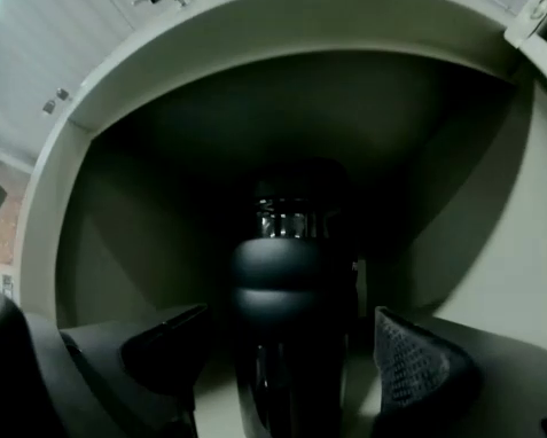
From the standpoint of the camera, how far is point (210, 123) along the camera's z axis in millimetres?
95

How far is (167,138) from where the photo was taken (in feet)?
0.338

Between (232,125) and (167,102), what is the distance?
0.039m

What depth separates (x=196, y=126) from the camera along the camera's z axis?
9.7cm

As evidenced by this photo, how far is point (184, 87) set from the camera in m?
0.070

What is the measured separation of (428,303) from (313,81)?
214mm

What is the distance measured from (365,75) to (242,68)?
0.188 ft

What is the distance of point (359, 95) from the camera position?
7.4 centimetres

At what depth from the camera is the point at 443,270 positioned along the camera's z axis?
105 mm

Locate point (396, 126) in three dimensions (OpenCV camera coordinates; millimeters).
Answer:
(81, -63, 92)

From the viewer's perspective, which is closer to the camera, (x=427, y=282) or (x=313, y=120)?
(x=313, y=120)

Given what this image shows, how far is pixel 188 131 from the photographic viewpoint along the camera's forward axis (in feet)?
0.327

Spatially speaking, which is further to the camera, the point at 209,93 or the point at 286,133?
the point at 286,133

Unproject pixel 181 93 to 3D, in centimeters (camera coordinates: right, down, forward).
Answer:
(-4.8, -6.4, 7.3)

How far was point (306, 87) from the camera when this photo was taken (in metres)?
0.073

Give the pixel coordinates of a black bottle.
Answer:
[287, 352]

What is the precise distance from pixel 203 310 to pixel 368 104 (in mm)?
158

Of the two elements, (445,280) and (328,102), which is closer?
(328,102)
